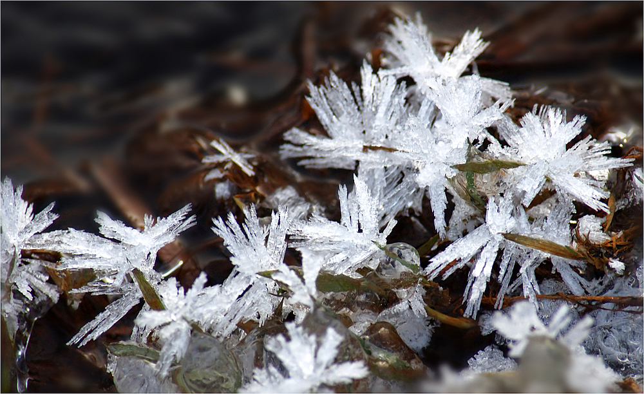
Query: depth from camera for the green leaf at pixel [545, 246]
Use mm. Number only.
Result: 88
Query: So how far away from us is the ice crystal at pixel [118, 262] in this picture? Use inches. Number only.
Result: 3.6
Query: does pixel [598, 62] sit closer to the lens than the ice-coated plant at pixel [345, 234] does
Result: No.
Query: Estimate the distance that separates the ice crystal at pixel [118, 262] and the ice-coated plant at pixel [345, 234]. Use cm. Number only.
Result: 3.3
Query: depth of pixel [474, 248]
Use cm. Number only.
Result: 8.8
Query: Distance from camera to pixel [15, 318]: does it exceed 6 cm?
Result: Yes.
